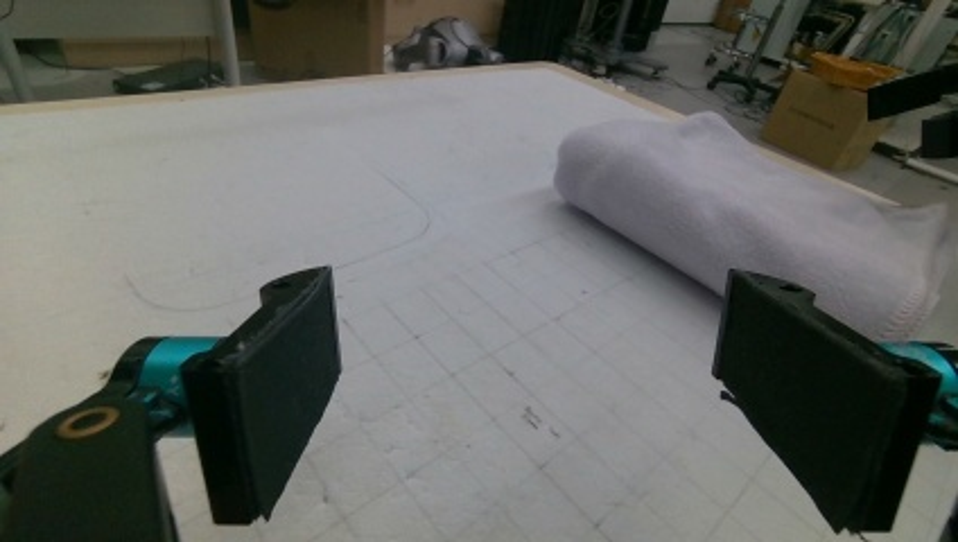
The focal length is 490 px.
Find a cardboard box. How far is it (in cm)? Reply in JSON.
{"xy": [819, 129], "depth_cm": 233.3}
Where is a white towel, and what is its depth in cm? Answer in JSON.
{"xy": [719, 208], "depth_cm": 23.7}
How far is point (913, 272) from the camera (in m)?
0.208
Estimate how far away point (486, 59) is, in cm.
240.0
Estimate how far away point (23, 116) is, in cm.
29.8
